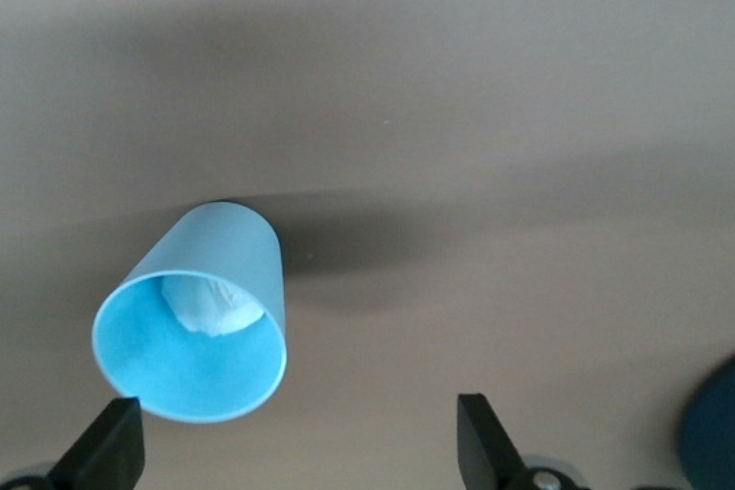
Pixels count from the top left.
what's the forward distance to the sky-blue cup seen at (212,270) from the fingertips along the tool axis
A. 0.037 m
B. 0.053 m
A. 0.037 m

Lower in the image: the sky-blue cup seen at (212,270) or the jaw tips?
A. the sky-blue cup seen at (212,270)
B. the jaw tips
B. the jaw tips

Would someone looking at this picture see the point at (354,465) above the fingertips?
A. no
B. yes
A. no

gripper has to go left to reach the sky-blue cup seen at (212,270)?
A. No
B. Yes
B. Yes

